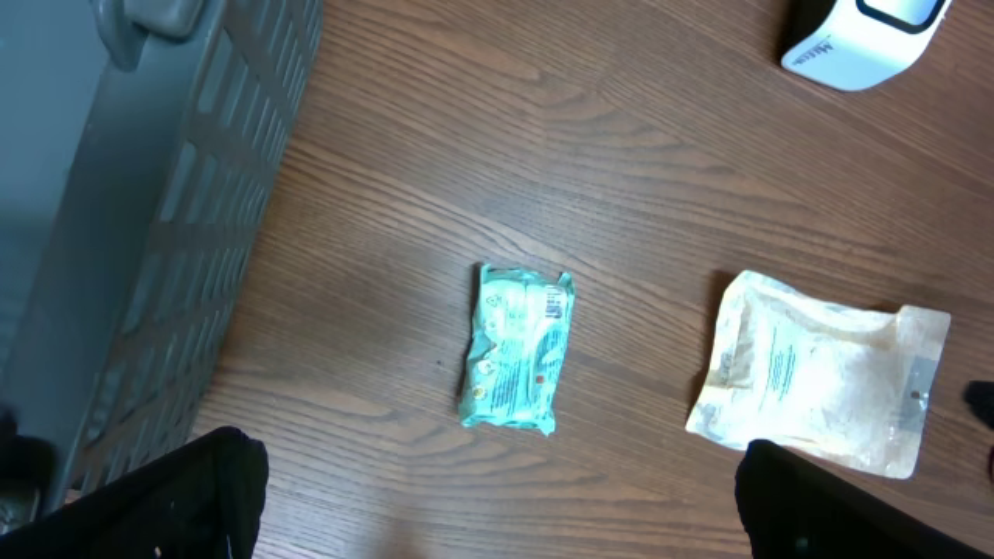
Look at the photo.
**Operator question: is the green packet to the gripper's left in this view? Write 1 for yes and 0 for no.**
0

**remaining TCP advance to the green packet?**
0.256 m.

